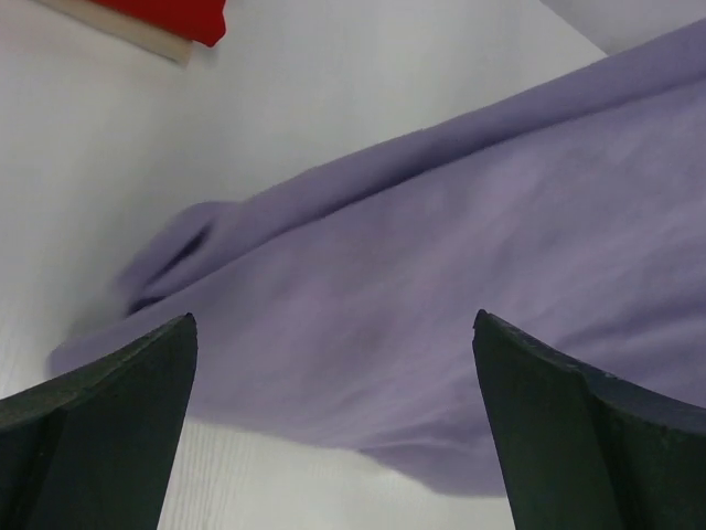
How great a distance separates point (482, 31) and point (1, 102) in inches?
18.04

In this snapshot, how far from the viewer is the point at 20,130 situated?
0.27m

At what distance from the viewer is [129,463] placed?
0.10 m

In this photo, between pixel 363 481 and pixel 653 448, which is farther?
pixel 363 481

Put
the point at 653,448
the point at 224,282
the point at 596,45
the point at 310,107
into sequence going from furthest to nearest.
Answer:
1. the point at 596,45
2. the point at 310,107
3. the point at 224,282
4. the point at 653,448

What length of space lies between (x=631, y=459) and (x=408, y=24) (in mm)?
469

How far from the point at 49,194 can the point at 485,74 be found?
17.10 inches

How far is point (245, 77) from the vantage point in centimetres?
35.4

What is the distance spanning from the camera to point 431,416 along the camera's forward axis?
1.141ft

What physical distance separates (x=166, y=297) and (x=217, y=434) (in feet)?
0.31

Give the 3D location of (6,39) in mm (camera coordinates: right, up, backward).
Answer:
(-201, 131, -270)

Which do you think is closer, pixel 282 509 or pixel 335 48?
pixel 282 509

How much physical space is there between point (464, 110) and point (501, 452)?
0.42 meters

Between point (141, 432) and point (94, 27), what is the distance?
0.29 m

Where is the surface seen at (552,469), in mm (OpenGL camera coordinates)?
(40, -41, -95)

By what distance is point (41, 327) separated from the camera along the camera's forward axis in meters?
0.26

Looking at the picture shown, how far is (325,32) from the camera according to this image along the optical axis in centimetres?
40.3

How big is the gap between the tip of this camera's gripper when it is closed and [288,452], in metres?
0.21

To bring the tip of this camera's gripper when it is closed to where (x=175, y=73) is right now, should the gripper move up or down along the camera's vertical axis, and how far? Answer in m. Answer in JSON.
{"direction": "up", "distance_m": 0.150}

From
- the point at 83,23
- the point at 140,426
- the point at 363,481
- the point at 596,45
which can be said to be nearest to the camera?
the point at 140,426

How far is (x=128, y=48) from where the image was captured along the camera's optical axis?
0.31 meters

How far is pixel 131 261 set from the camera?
290mm

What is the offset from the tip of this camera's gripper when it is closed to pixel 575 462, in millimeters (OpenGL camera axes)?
(45, -16, 63)

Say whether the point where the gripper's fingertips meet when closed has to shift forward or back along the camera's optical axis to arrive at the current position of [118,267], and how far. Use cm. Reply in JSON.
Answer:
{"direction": "forward", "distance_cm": 13.6}

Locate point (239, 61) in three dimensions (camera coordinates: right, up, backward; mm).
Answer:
(-84, 151, -353)

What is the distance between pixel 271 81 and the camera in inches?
14.41

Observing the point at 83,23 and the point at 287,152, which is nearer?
the point at 83,23
